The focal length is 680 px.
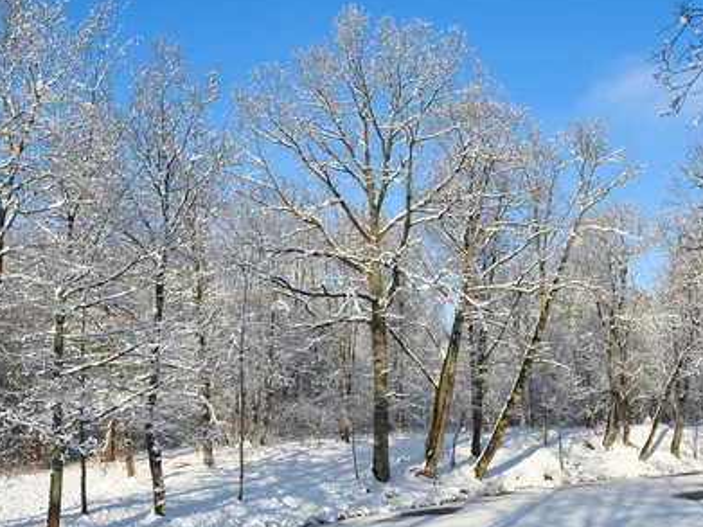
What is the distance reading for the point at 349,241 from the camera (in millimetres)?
34514

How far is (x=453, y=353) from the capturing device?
73.5 ft

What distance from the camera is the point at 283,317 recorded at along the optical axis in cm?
3570

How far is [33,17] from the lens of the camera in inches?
528

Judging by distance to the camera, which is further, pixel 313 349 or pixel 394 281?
pixel 313 349

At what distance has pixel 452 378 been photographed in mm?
22666

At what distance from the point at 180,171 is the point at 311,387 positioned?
27326 mm

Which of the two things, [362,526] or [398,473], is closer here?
[362,526]

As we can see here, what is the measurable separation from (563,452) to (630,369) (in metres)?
11.9

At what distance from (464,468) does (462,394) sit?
15478 millimetres

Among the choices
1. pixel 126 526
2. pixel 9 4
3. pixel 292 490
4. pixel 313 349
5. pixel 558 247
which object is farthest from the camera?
pixel 313 349

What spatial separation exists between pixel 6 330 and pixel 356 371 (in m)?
25.9

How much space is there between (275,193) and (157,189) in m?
4.31

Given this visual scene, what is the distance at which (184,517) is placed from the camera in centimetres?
1649

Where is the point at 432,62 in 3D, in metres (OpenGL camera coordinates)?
(2.38, 5.99, -20.55)

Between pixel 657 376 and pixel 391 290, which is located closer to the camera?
pixel 391 290

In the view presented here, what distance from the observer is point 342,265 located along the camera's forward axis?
74.5ft

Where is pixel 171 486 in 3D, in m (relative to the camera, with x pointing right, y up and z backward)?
(-5.66, -7.02, -21.25)

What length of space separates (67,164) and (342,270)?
37.1 ft

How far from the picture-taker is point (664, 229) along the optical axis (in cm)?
3097

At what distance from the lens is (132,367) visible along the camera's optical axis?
18.4 meters

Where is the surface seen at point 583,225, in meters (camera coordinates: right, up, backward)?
(7.72, 1.26, -23.52)

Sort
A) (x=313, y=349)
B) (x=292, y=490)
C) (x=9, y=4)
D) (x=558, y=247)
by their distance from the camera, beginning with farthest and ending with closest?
(x=313, y=349) → (x=558, y=247) → (x=292, y=490) → (x=9, y=4)
